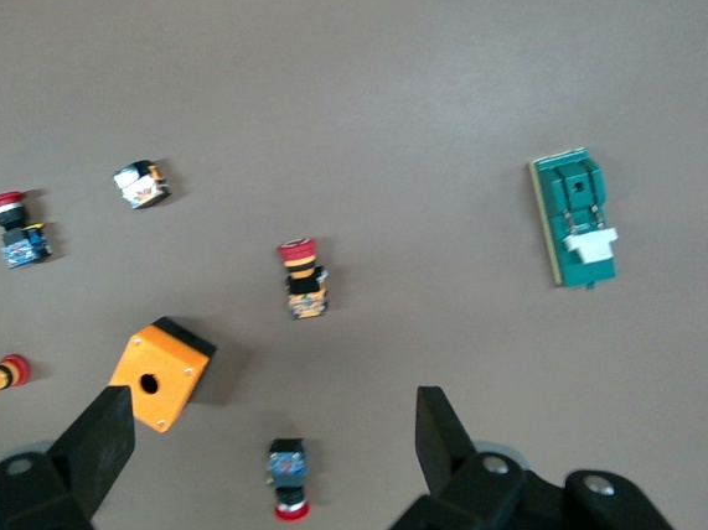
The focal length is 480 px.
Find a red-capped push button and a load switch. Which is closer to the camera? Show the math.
Red-capped push button: pixel (289, 476), depth ≈ 49.6 cm
Load switch: pixel (574, 218), depth ≈ 41.5 cm
Comparison: 41.5 < 49.6
Closer to the camera: load switch
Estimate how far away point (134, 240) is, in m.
0.517
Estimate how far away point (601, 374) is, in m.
0.464
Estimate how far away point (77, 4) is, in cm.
49.2
